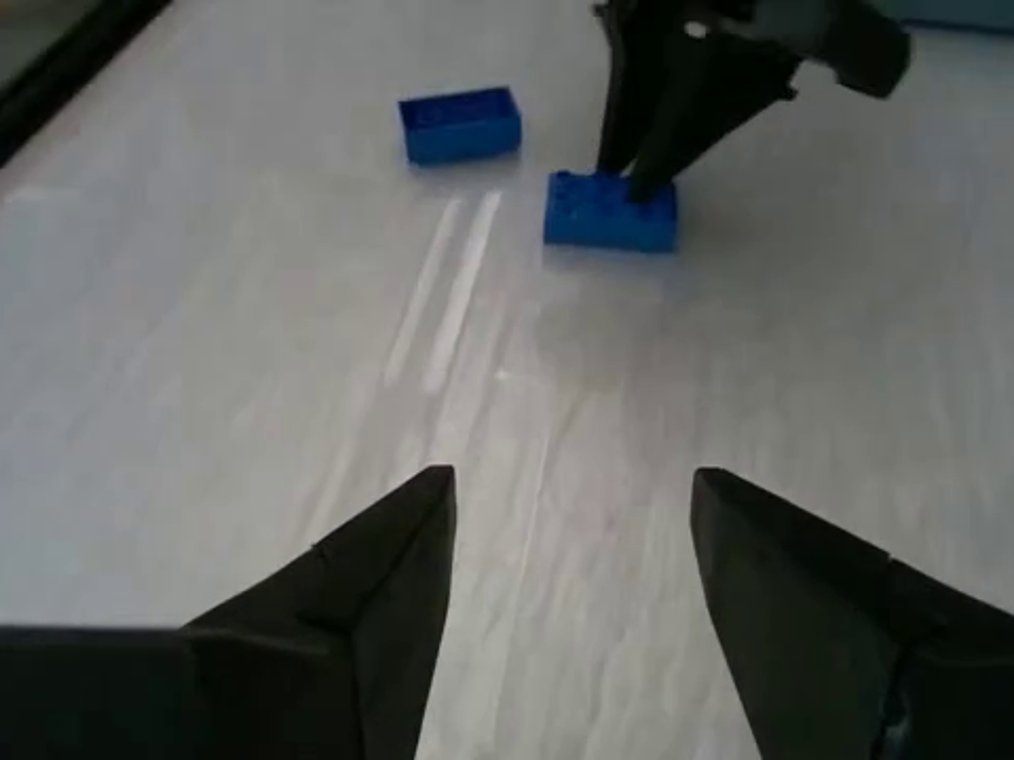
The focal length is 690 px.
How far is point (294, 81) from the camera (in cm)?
43.7
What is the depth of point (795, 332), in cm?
31.5
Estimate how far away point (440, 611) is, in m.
0.096
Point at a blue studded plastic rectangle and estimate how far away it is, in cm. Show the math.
Location: (465, 125)
Edges: (405, 134), (520, 118)
Span in the image = √((520 − 405)² + (134 − 118)²) = 116 px
Physical span ≈ 6.3 cm
Depth = focal length × physical span / span in the image = 690 × 6.3 / 116 = 37.5 cm
